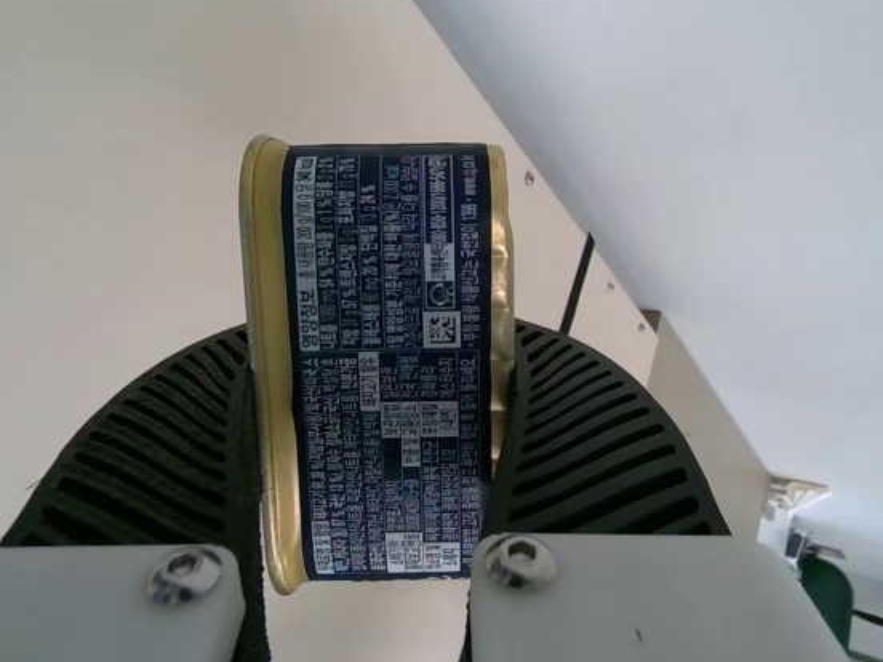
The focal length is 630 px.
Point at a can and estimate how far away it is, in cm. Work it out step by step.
Position in the image: (379, 245)
Endpoints: (370, 146), (400, 577)
Apparent span = √((400 − 370)² + (577 − 146)²) = 432 px
Physical span ≈ 8.1 cm
Distance from the camera = focal length × physical span ÷ apparent span = 630 × 8.1 ÷ 432 = 11.8 cm
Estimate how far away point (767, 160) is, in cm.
64.0
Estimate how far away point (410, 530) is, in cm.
11.8
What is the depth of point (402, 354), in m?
0.11
